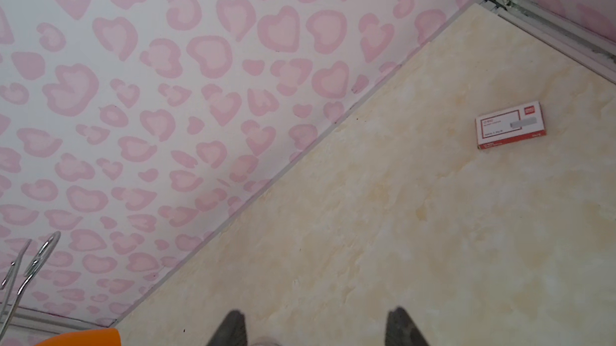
Is the box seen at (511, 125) at a distance of less than 620 mm from the tips of the gripper fingers? Yes or no? Answer: yes
